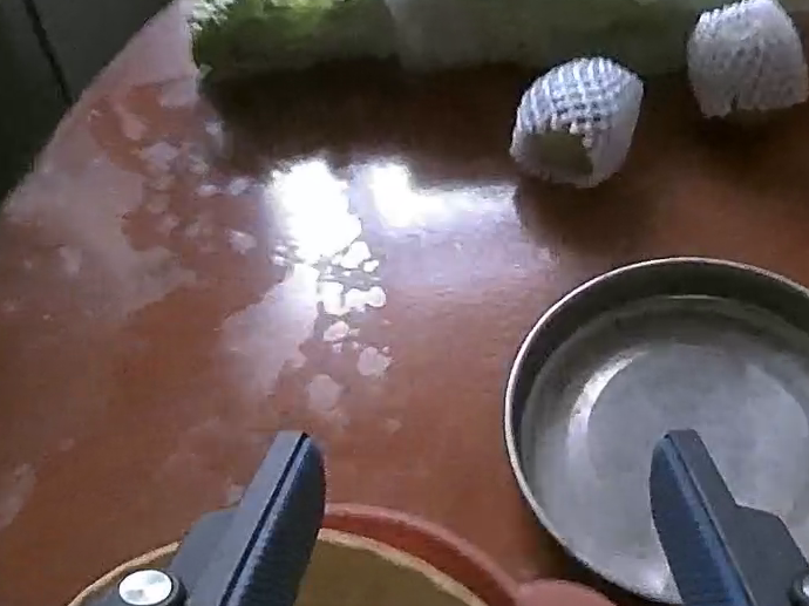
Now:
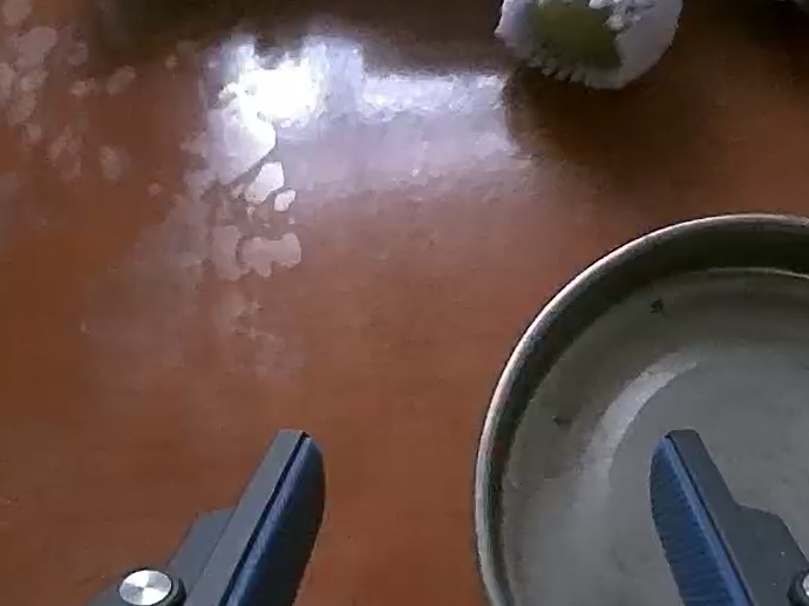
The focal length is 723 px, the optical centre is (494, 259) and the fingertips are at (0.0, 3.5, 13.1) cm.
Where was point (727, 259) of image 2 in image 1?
[662, 290]
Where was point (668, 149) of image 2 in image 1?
[629, 226]
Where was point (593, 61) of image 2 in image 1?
[575, 170]
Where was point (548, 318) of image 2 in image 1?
[537, 333]
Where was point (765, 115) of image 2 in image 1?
[701, 198]
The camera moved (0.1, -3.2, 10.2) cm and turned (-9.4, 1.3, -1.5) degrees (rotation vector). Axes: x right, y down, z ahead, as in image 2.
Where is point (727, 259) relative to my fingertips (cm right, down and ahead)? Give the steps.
In image 1: (662, 290)
Lens distortion: small
Corrected for the turn = (662, 290) rotated by (9.4, -1.3, 1.5) degrees = (646, 175)
Disparity in y = 175 - 259 = -84 px
Pixels from centre = 175 - 259 = -84 px
Depth = (focal length · move down - pixels from centre · move ahead) / disparity = (723 · (-3.2) - (-84) · 10.2) / (-84) = (-2313.6 - (-856.8)) / (-84) = -1456.8 / (-84) = 17.3 cm
Right of the camera ≈ 5.8 cm
Down from the camera ≈ 0.0 cm
Offset = (right, down, depth) - fingertips = (5.8, 0.0, 17.3) - (0.0, 3.5, 13.1) = (5.8, -3.5, 4.2) cm
Between the fingers? no
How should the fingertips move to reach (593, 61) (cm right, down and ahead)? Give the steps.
In image 1: (575, 170)
Lens distortion: too large to triangulate
Depth ≈ 21.0 cm
Right of the camera ≈ 3.0 cm
Down from the camera ≈ -5.9 cm
Offset = (right, down, depth) - fingertips = (3.0, -5.9, 21.0) - (0.0, 3.5, 13.1) = (3.0, -9.4, 7.9) cm
Between the fingers? no
